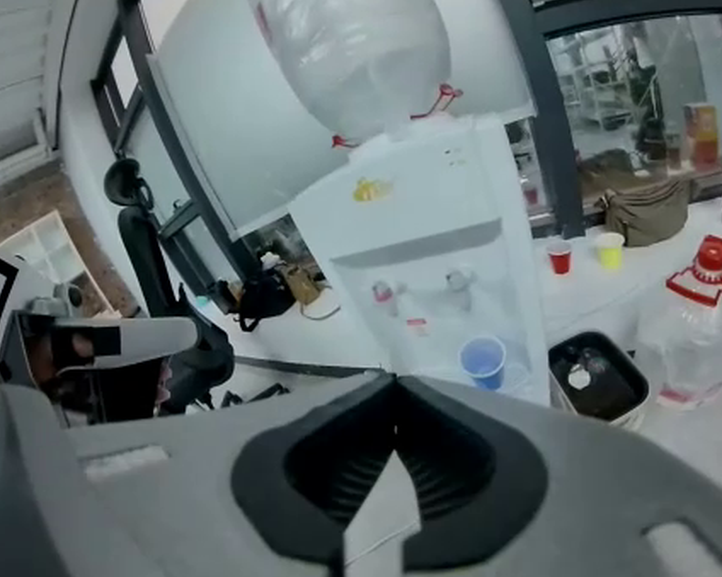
Which of the point at (559, 262) and the point at (183, 203) is at the greater distance from the camera? Reply in plain English. The point at (183, 203), by depth.
What's the distance from my viewpoint to the point at (314, 45) in cm? Reply in plain English. Roughly 23.1 cm from the viewpoint.
Checking: how far is the point at (394, 303) from my camera right now in cm? Reply in plain English. Looks like 37.1 cm.
From the camera, how far is the point at (275, 194) in cm? Reply in plain English. Somewhere near 118.2 cm.
What's the distance from my viewpoint to the point at (269, 269) in cm? Reply in plain English. I'd say 128.0 cm.
camera to the point at (189, 297) distance pls
I need it in cm. Reply in plain English. The point at (189, 297) sits about 211.0 cm away.
